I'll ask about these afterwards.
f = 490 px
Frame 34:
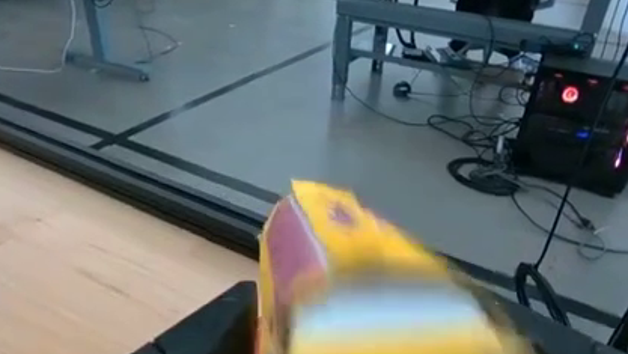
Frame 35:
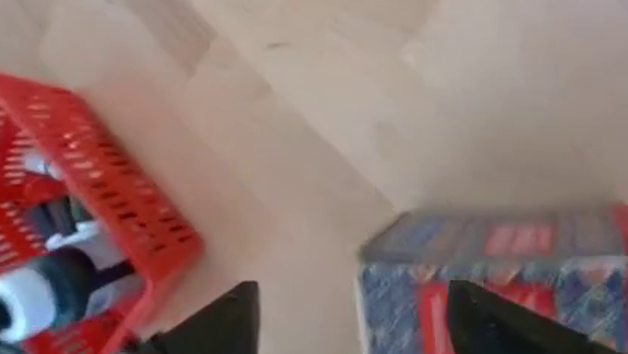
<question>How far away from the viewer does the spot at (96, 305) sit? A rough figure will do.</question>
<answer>0.2 m</answer>
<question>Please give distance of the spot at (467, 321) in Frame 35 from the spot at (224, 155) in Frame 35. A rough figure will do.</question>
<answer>0.2 m</answer>
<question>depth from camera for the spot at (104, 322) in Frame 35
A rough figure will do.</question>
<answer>0.3 m</answer>
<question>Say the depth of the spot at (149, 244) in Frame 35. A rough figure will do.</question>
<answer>0.2 m</answer>
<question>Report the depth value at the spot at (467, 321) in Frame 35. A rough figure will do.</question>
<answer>0.1 m</answer>
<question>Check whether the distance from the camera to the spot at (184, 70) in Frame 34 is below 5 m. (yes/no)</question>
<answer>yes</answer>
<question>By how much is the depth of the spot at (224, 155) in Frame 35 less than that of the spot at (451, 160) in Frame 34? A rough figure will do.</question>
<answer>2.0 m</answer>
